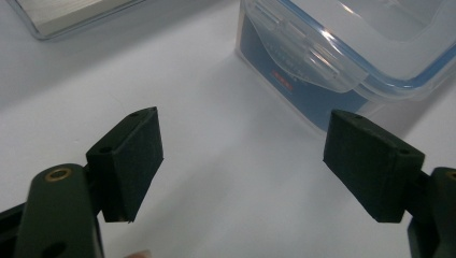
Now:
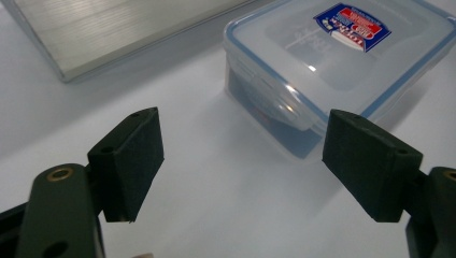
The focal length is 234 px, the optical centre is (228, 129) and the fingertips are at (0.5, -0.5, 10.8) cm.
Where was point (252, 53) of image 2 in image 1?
out of view
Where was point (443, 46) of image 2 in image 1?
out of view
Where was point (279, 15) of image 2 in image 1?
out of view
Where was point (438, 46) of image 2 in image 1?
out of view
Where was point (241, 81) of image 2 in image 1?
[260, 32]
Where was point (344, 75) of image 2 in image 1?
[398, 21]
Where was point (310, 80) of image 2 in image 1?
[355, 26]
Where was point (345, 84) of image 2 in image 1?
[400, 32]
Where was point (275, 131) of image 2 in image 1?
[299, 99]
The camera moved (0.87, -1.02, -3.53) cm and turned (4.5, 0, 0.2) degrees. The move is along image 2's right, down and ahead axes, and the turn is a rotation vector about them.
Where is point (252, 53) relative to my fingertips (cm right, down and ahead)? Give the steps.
Same point in image 1: out of view, so can't triangulate
Estimated depth ≈ 16.6 cm
Right of the camera = (x - centre x) × depth / focal length = (252 - 228) × 16.6 / 234 = 1.7 cm
Down from the camera = (y - centre y) × depth / focal length = (53 - 129) × 16.6 / 234 = -5.4 cm
Offset = (right, down, depth) - fingertips = (1.7, -5.4, 16.6) - (0.5, -0.5, 10.8) = (1.2, -4.9, 5.8) cm
Between the fingers? no
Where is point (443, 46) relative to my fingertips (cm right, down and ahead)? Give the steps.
Same point in image 1: out of view, so can't triangulate
Estimated depth ≈ 19.0 cm
Right of the camera ≈ 17.6 cm
Down from the camera ≈ -6.8 cm
Offset = (right, down, depth) - fingertips = (17.6, -6.8, 19.0) - (0.5, -0.5, 10.8) = (17.1, -6.3, 8.2) cm
Between the fingers? no
